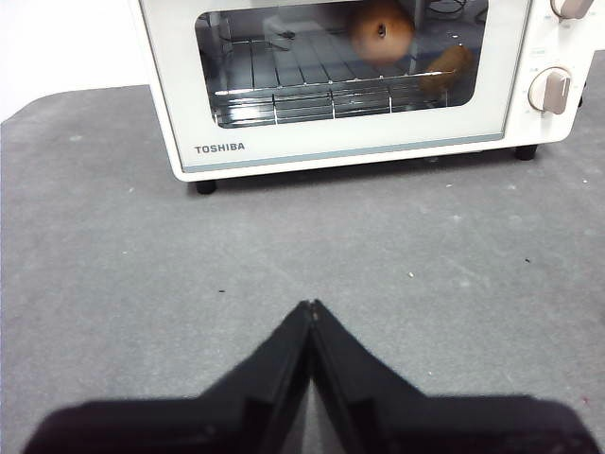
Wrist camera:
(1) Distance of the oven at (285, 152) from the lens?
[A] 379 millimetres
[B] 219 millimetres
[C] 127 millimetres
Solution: [A]
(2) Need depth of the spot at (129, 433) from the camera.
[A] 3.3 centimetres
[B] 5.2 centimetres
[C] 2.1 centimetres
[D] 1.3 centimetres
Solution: [B]
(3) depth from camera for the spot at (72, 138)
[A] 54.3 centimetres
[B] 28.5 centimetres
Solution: [A]
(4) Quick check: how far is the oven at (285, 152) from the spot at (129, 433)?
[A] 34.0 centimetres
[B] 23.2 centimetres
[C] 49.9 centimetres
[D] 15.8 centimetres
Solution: [A]
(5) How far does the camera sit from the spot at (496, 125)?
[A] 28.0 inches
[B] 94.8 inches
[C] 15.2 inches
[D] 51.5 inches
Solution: [C]
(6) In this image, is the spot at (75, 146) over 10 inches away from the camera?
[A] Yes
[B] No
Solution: [A]
